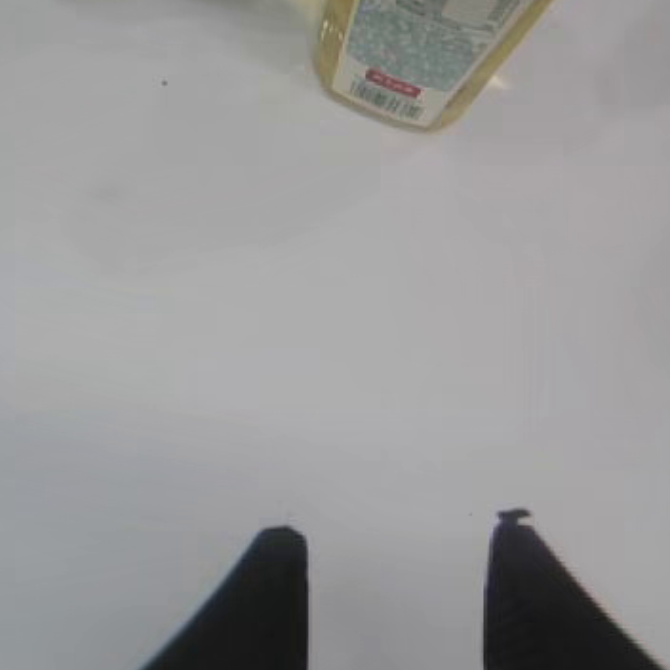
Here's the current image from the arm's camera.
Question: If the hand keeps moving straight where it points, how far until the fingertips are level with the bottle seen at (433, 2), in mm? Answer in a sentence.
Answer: Along the gripper's pointing direction, the bottle seen at (433, 2) lies ahead of the fingertips by 159 millimetres.

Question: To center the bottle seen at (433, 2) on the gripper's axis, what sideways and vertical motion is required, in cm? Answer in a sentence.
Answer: Aligning the claw with the bottle seen at (433, 2) in the gripper's frame takes 1.0 centimetres right and 6.9 centimetres up.

